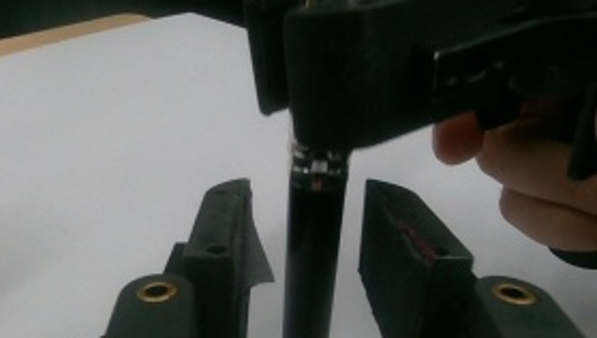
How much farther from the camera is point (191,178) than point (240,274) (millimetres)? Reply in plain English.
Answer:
Around 195 millimeters, I think.
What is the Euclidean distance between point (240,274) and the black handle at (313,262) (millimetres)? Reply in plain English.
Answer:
approx 13 millimeters
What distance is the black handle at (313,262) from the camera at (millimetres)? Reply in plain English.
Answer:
It's about 83 millimeters away.
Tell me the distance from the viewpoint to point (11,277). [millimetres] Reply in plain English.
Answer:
Looks like 190 millimeters.
